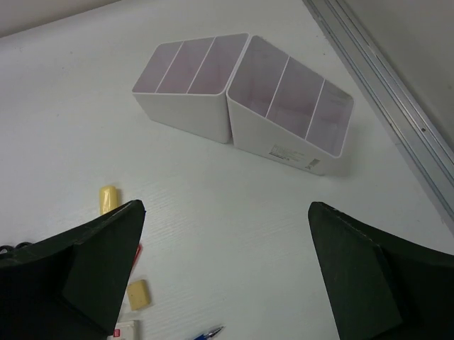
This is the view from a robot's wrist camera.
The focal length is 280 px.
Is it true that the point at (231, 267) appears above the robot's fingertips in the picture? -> No.
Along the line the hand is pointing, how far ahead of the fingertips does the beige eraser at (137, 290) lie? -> Approx. 3.2 cm.
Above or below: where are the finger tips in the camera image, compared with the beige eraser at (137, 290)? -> In the camera image, the finger tips are above the beige eraser at (137, 290).
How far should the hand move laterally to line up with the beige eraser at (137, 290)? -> Approximately 11.0 cm to the left.
